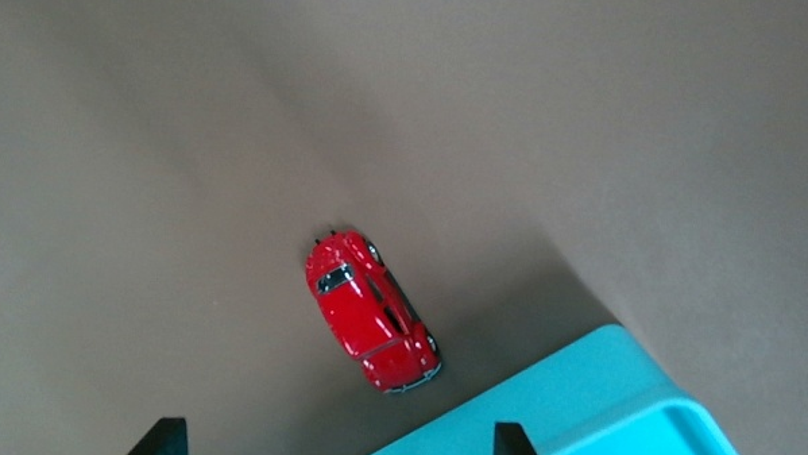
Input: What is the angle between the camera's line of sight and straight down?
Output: 15 degrees.
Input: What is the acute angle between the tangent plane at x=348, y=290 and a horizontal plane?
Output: 5 degrees.
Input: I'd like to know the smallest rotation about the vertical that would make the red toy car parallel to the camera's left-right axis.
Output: 58 degrees.
